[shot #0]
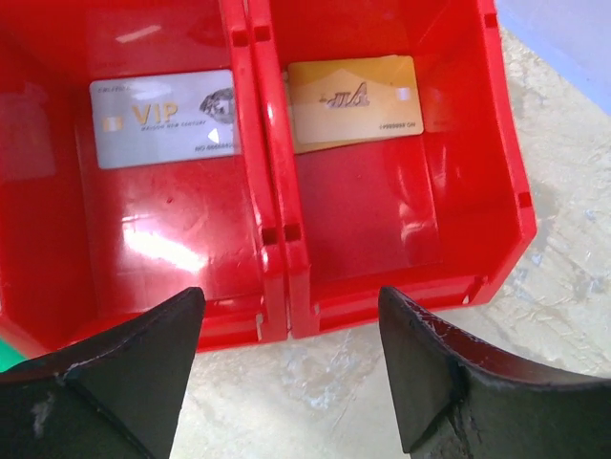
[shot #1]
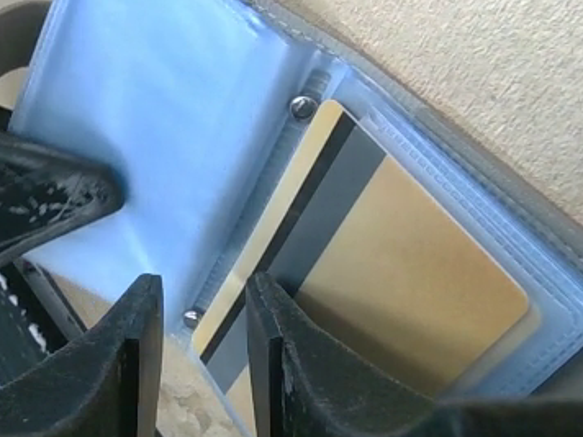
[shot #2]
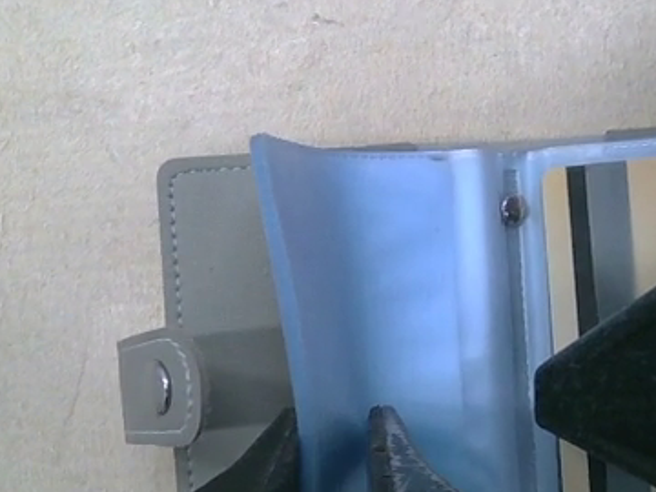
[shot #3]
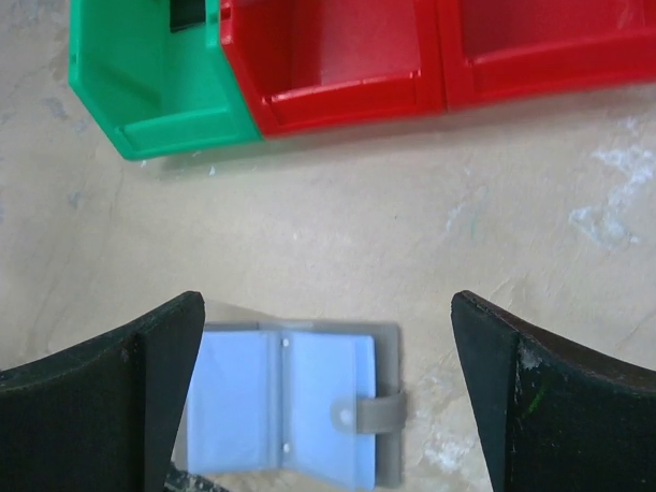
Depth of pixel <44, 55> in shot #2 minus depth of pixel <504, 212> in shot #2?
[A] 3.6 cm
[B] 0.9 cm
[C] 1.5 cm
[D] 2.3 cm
A
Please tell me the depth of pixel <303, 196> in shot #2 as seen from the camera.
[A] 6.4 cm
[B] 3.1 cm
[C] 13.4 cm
C
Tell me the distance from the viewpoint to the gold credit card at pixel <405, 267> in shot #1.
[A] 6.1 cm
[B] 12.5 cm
B
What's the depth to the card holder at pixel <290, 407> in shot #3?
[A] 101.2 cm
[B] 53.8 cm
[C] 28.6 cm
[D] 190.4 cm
C
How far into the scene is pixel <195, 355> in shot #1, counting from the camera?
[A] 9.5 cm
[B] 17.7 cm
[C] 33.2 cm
B
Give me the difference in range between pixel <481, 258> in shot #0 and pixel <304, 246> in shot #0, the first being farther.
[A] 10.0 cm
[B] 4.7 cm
B
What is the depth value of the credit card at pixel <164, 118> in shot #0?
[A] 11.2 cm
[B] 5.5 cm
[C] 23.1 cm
C
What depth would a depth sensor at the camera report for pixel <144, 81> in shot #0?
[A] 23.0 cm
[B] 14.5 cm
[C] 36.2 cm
A
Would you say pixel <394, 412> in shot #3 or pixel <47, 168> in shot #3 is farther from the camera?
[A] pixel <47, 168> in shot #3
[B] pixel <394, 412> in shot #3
A
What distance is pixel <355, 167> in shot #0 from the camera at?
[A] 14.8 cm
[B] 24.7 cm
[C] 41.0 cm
B
